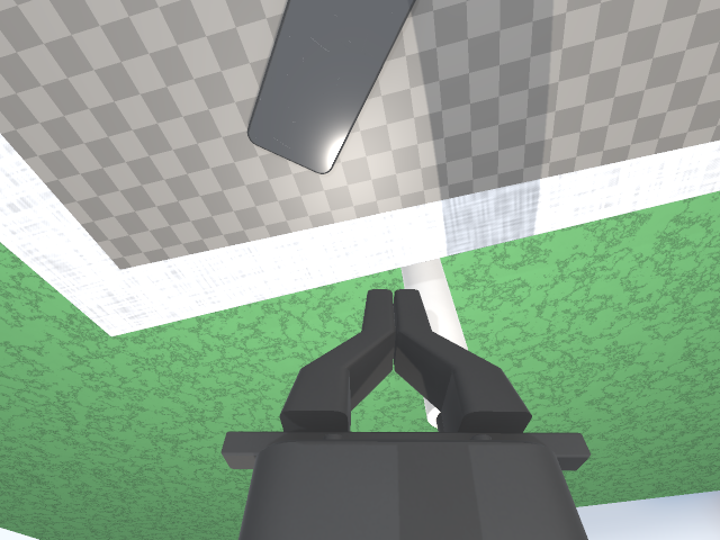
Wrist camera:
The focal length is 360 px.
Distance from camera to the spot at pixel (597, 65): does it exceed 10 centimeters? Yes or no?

yes

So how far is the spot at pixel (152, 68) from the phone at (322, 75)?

~12.0 centimeters

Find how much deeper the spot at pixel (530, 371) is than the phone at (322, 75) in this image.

~177.3 centimeters

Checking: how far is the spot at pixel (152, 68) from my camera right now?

~25.4 centimeters

